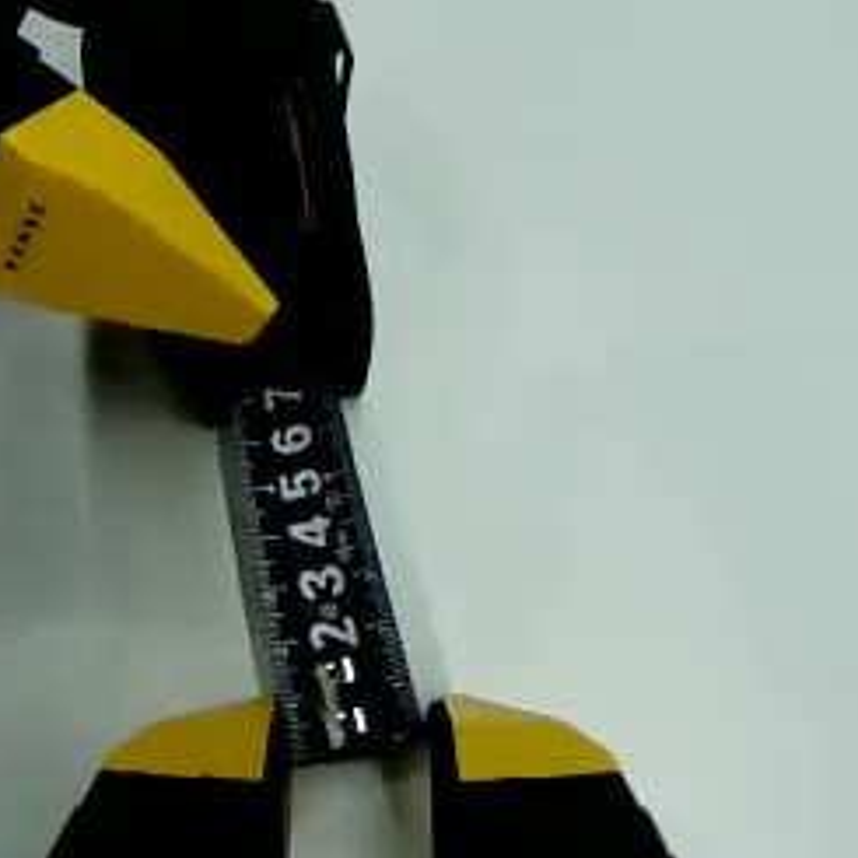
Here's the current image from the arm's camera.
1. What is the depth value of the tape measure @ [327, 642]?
12.1 cm
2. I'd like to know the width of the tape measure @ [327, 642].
2.4 cm
